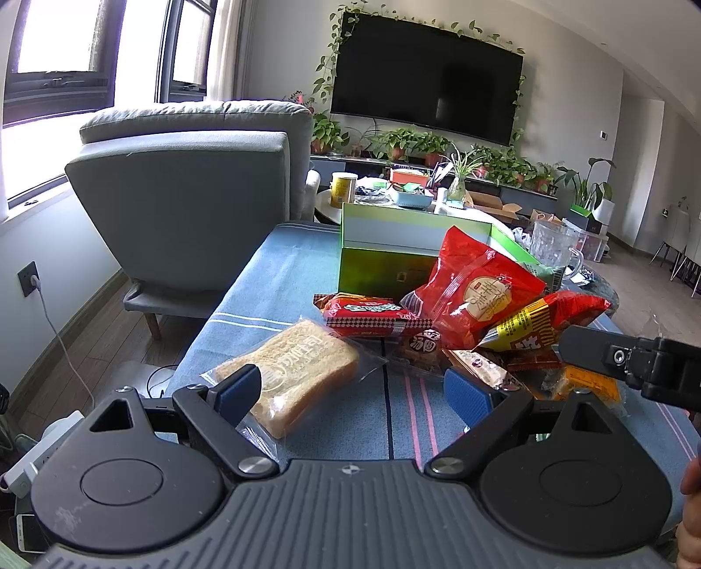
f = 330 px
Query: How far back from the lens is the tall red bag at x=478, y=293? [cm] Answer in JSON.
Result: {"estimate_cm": 29.3}
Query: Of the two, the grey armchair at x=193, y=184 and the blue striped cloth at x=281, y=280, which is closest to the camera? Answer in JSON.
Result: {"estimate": "blue striped cloth"}
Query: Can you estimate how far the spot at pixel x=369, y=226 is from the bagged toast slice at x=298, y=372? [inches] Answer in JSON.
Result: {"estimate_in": 13.7}
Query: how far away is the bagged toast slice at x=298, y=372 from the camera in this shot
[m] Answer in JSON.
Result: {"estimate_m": 0.242}
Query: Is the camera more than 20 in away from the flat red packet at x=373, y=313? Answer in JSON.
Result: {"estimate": false}
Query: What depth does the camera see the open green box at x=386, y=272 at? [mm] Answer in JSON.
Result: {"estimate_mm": 362}
